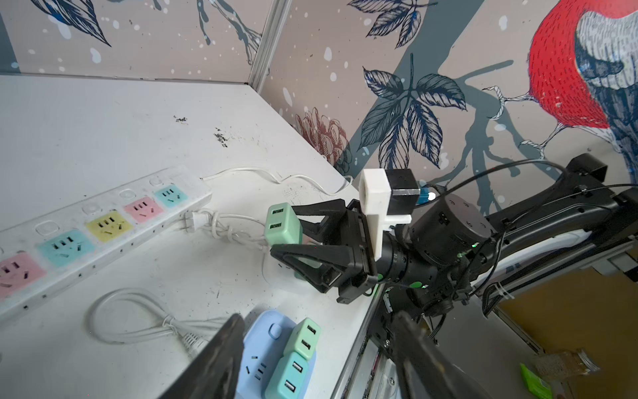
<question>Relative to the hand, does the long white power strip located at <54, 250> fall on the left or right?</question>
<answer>I'm going with left.</answer>
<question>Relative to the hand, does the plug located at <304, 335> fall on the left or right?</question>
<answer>I'm going with left.</answer>
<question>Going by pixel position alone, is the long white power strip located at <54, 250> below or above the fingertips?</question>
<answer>The long white power strip located at <54, 250> appears above the fingertips in the image.</answer>
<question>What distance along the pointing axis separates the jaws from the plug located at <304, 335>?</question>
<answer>11.2 centimeters along the approach axis.</answer>
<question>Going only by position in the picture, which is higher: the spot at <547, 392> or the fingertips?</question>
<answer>The fingertips are higher in the picture.</answer>
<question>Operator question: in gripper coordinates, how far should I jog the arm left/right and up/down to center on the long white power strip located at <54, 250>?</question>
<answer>Aligning the claw with the long white power strip located at <54, 250> in the tool frame takes 28.4 centimeters left and 7.2 centimeters down.</answer>
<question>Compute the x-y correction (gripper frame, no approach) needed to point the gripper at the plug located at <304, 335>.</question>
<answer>The sideways and vertical offset from the gripper's axis to the plug located at <304, 335> is 1.4 centimeters left and 18.1 centimeters down.</answer>
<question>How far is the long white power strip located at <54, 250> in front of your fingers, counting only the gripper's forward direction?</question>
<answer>The long white power strip located at <54, 250>: 13.4 centimeters.</answer>
